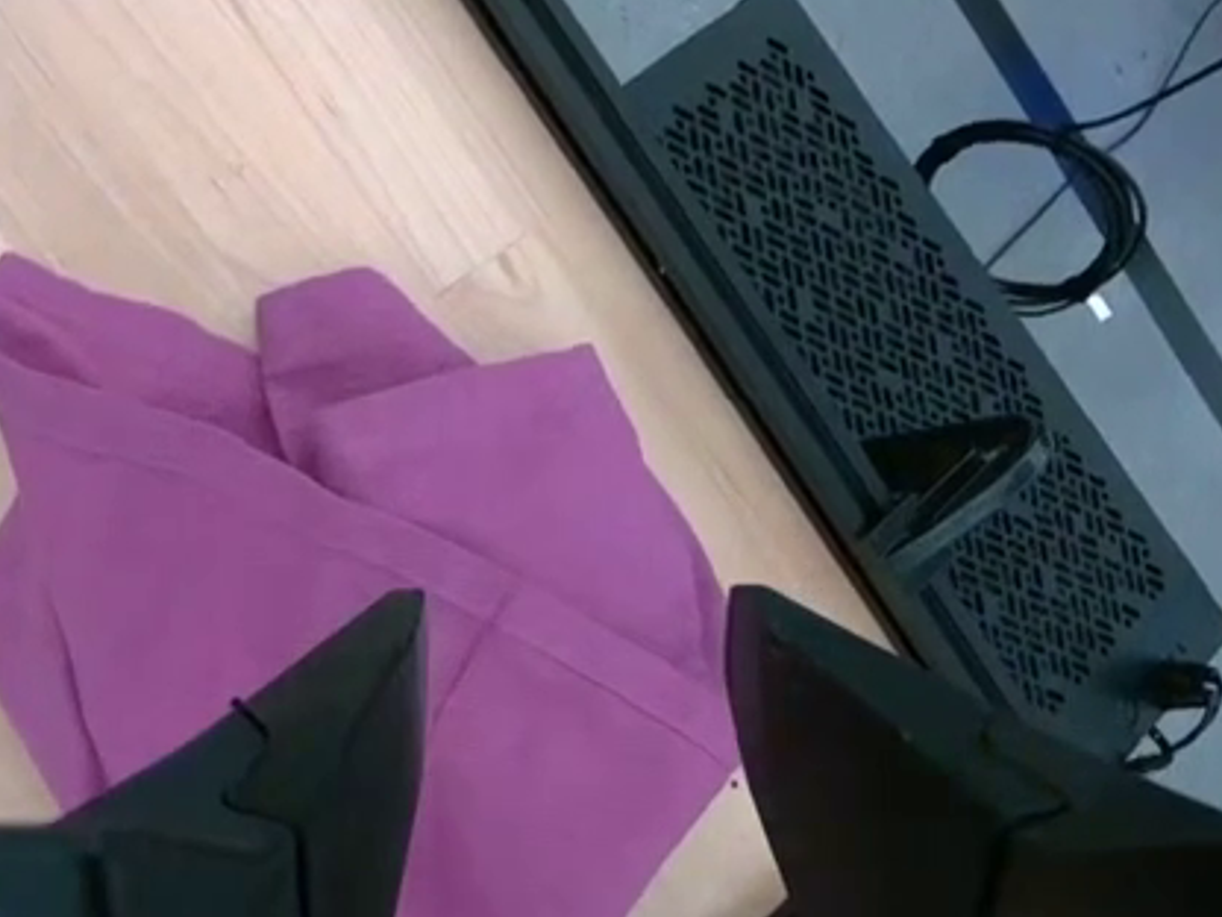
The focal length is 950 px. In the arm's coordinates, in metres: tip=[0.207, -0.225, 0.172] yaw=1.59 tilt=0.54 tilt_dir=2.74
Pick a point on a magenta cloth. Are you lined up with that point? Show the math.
Magenta cloth: at (333, 577)
Where the gripper would land: (378, 603)
Error right in the picture: about -0.016 m
Error up in the picture: about 0.007 m
Picture right, in the arm's axes = (cos(yaw), sin(yaw)) = (cos(1.59), sin(1.59)) = (-0.019, 1.000)
Picture up, in the arm's axes = (-sin(yaw), cos(yaw)) = (-1.000, -0.019)
Move = error right * picture right + error up * picture up = -0.016 * (-0.019, 1.000) + 0.007 * (-1.000, -0.019) = (-0.007, -0.016) m
New position = tip + move = (0.207, -0.225) + (-0.007, -0.016) = (0.200, -0.241) m
Distance to move = sqrt((-0.007)^2 + (-0.016)^2) = 0.017 m
Lined up (within 0.02 m)? 0.017 < 0.02, so yes
